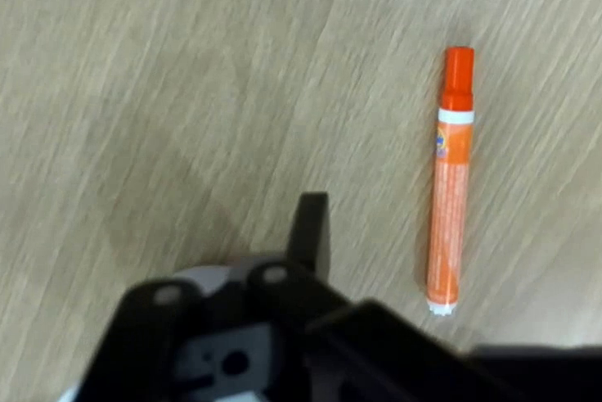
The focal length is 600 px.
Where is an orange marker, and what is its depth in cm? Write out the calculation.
Pixel: (450, 201)
Endpoints: (438, 314), (462, 47)
Apparent size = √((462 - 438)² + (314 - 47)²) = 268 px
Physical size ≈ 13.1 cm
Distance = focal length · physical size / apparent size = 600 · 13.1 / 268 = 29.3 cm
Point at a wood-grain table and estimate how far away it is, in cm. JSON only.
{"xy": [175, 14], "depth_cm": 25.7}
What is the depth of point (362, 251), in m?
0.297
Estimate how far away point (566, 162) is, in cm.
29.7
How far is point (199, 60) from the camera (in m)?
0.263
